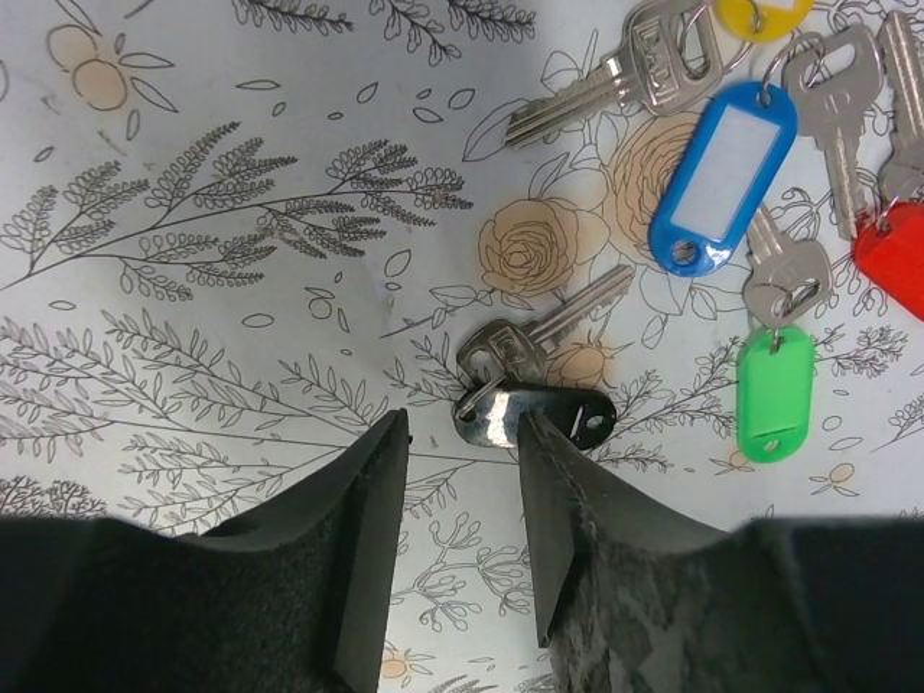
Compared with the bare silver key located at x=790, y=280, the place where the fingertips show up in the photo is lower.
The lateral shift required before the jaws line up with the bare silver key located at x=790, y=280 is 9.1 cm to the right.
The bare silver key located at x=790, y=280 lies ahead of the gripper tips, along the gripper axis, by 3.5 cm.
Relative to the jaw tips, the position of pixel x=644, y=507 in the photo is lower.
